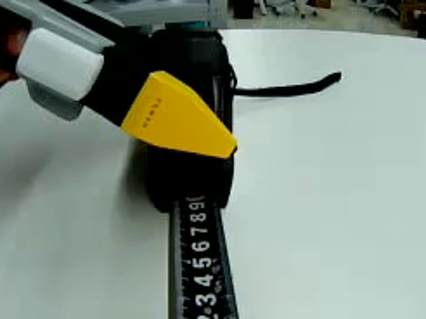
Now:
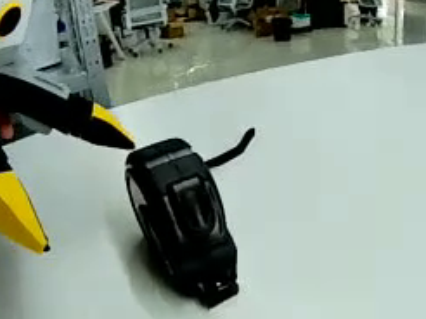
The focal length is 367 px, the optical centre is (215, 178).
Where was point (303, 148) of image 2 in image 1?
[389, 109]
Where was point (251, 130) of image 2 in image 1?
[337, 74]
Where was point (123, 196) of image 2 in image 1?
hidden
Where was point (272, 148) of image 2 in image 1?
[354, 100]
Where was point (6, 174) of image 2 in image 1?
moved
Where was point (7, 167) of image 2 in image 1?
moved
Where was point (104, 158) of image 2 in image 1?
hidden
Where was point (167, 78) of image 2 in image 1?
hidden
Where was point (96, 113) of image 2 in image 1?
moved
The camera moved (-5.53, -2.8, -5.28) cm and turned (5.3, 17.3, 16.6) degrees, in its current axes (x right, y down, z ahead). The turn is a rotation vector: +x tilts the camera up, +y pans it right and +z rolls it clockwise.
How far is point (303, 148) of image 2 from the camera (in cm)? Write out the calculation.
In image 1: (389, 109)
Lens distortion: too large to triangulate
Depth ≈ 38.9 cm
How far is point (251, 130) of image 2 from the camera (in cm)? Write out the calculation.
In image 1: (337, 74)
Lens distortion: too large to triangulate
Depth ≈ 41.7 cm
